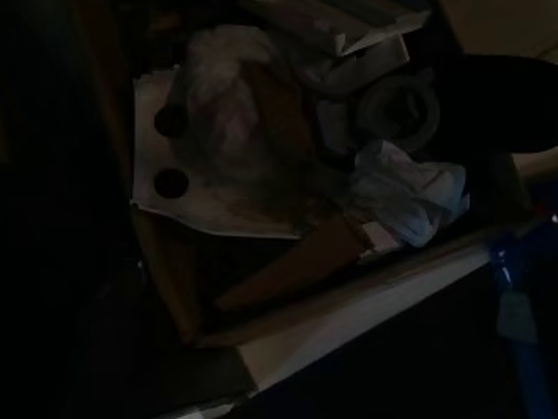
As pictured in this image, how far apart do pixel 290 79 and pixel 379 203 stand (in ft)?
0.444

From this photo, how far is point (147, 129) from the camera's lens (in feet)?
1.879

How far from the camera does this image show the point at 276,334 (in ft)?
2.290

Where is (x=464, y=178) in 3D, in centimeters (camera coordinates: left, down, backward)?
(-15.1, -2.4, -52.1)

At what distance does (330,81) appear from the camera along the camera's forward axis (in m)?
0.540

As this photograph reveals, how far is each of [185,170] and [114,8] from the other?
257 mm

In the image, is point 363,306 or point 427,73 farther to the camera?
point 363,306

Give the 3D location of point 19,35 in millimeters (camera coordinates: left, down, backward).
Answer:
(326, -218, -818)

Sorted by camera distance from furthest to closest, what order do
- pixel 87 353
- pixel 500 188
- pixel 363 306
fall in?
pixel 363 306 > pixel 500 188 > pixel 87 353

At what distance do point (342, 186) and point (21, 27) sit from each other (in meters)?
0.530

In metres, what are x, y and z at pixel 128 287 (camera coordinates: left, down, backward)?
(0.025, 0.013, -0.106)

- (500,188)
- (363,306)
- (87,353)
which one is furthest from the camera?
(363,306)

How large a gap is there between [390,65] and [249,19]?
167 mm

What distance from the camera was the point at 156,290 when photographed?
54.3 cm

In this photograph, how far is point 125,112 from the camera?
0.583m

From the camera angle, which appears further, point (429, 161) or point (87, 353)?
point (429, 161)

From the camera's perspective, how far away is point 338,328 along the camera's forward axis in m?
0.686

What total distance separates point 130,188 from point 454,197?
0.888 ft

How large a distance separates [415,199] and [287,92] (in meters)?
0.140

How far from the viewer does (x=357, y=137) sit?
20.61 inches

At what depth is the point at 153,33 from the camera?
0.665m

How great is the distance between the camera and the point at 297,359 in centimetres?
68.8

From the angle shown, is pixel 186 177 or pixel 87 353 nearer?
pixel 87 353
